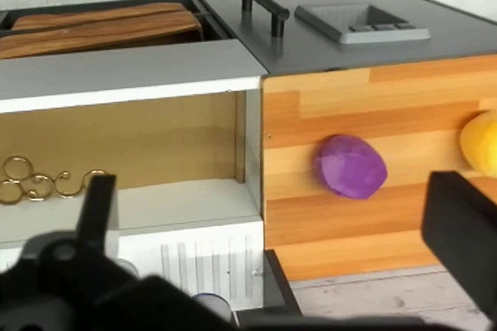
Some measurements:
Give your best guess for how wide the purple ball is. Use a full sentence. The purple ball is roughly 6.8 cm across.
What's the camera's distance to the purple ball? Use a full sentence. The distance between the lens and the purple ball is 55.2 cm.
